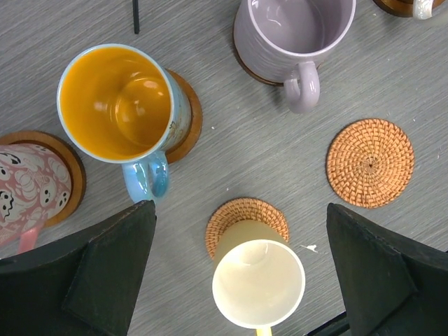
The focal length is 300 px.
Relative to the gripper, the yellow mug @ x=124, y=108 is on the left.
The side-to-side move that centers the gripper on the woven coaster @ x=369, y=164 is 0.152 m to the right.
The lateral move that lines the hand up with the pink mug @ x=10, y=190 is 0.182 m to the left.
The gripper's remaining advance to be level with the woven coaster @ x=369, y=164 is 0.154 m.
